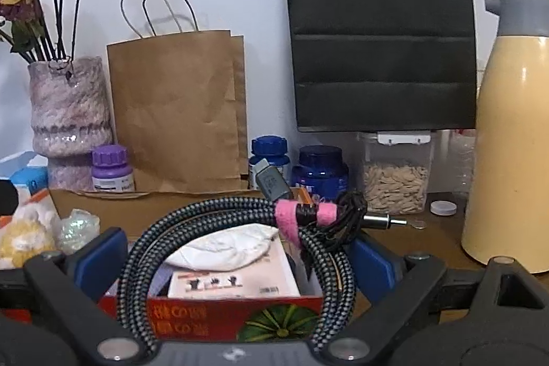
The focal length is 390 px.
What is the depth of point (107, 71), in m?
0.628
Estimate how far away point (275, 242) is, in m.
0.342
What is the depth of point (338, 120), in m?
0.492
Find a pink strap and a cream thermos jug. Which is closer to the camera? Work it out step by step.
Pink strap: at (285, 208), depth ≈ 14.5 cm
Cream thermos jug: at (531, 123), depth ≈ 30.1 cm
Compare the depths: 14.5 < 30.1
Closer: pink strap
